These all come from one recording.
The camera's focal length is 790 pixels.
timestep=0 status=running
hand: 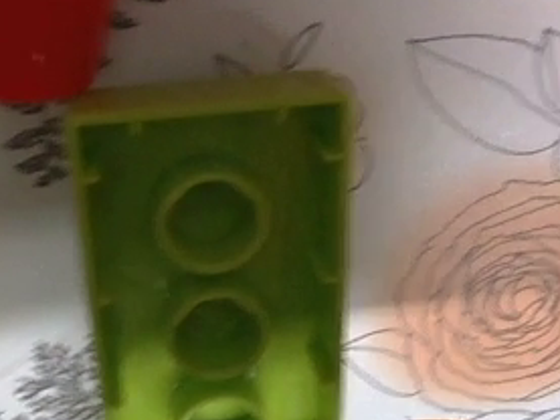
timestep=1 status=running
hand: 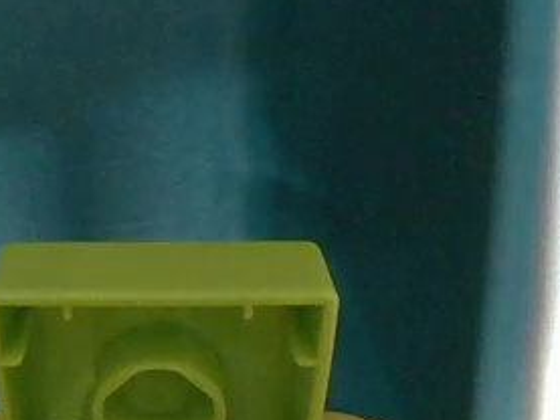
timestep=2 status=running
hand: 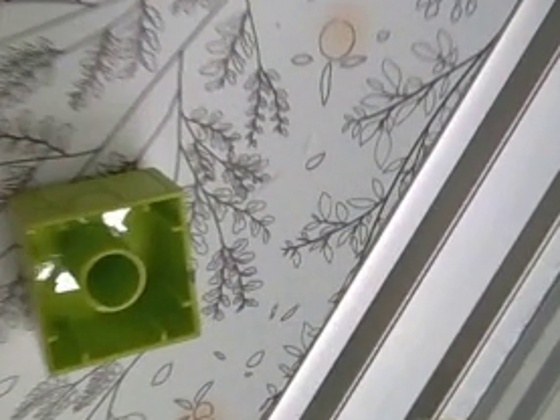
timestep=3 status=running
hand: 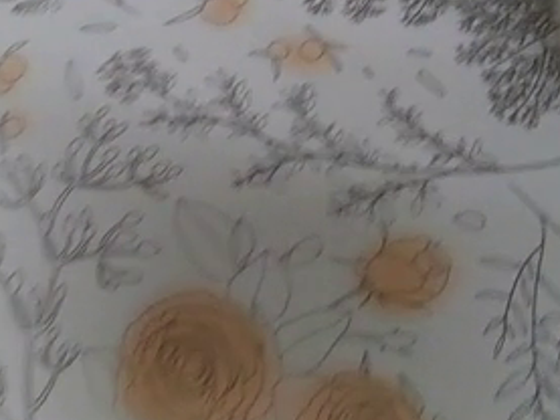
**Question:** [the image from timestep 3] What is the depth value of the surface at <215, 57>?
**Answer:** 0.224 m

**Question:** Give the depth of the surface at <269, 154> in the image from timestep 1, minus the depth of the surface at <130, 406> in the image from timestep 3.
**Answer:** -0.054 m

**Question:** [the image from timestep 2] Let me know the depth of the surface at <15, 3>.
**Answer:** 0.146 m

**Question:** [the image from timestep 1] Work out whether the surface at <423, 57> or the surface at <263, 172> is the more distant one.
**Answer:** The surface at <263, 172>

